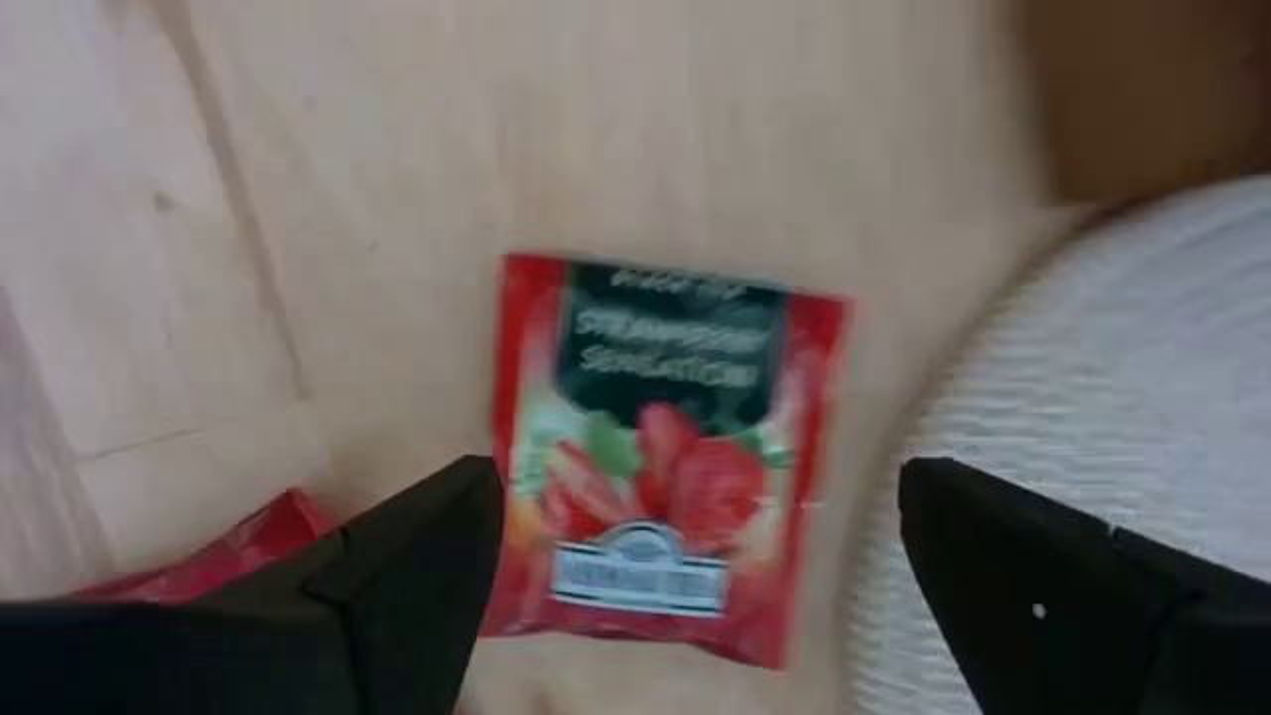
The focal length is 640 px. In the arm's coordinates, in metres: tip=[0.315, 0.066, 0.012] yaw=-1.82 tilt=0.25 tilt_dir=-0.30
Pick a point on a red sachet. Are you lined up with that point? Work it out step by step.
Red sachet: pixel (666, 447)
Where the gripper would land: (693, 449)
Offset right in the image ≈ -0.005 m
Offset up in the image ≈ 0.000 m
Image right, in the arm's axes = (cos(yaw), sin(yaw)) = (cos(-1.82), sin(-1.82)) = (-0.247, -0.969)
Image up, in the arm's axes = (-sin(yaw), cos(yaw)) = (0.969, -0.247)
Move = offset right × image right + offset up × image up = -0.005 × (-0.247, -0.969) + 0.000 × (0.969, -0.247) = (0.001, 0.005) m
Goal = tip + move = (0.315, 0.066) + (0.001, 0.005) = (0.316, 0.071) m
Distance to move = √(0.001² + 0.005²) = 0.005 m
Lined up (within 0.02 m)? 0.005 < 0.02, so yes
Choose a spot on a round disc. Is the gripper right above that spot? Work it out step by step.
Round disc: pixel (1111, 378)
Where the gripper would land: (693, 449)
Offset right in the image ≈ 0.083 m
Offset up in the image ≈ 0.013 m
Image right, in the arm's axes = (cos(yaw), sin(yaw)) = (cos(-1.82), sin(-1.82)) = (-0.247, -0.969)
Image up, in the arm's axes = (-sin(yaw), cos(yaw)) = (0.969, -0.247)
Move = offset right × image right + offset up × image up = 0.083 × (-0.247, -0.969) + 0.013 × (0.969, -0.247) = (-0.008, -0.084) m
Goal = tip + move = (0.315, 0.066) + (-0.008, -0.084) = (0.307, -0.018) m
Distance to move = √((-0.008)² + (-0.084)²) = 0.084 m
Lined up (within 0.02 m)? 0.084 ≥ 0.02, so no
